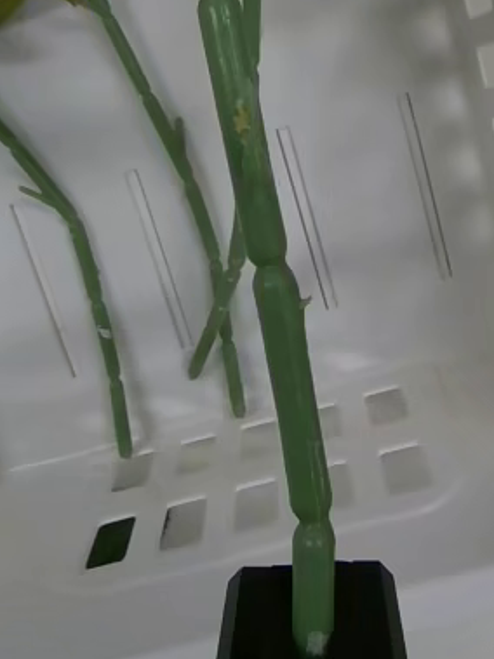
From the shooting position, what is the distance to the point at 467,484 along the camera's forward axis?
21.1 centimetres

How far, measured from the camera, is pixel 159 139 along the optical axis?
251mm

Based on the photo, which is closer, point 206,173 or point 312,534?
point 312,534

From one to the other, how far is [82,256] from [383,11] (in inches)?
5.71

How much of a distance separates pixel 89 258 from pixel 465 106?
0.15 metres

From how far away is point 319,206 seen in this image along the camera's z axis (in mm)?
256

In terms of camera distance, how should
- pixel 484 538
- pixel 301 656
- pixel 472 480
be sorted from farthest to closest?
pixel 472 480 > pixel 484 538 > pixel 301 656

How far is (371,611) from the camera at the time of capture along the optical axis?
97 mm

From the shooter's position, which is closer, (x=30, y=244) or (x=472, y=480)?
(x=472, y=480)

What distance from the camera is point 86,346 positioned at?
0.28 metres

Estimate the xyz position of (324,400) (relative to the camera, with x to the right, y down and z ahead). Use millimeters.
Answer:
(31, 28, 274)

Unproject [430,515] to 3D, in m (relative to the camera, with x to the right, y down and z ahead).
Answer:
(0.054, 0.054, 0.204)

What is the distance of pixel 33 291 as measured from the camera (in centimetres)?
27.3

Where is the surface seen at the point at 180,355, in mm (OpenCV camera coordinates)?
(-26, 10, 279)

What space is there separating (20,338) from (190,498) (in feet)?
0.31

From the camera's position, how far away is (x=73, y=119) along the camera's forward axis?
25.0 cm

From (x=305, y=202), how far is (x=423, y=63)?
67 millimetres

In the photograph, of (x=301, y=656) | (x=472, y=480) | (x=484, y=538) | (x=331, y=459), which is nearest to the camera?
(x=301, y=656)

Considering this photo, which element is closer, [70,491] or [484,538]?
[484,538]

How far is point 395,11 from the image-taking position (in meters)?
0.23

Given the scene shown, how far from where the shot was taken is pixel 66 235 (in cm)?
26.5

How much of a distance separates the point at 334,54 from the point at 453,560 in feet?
0.56
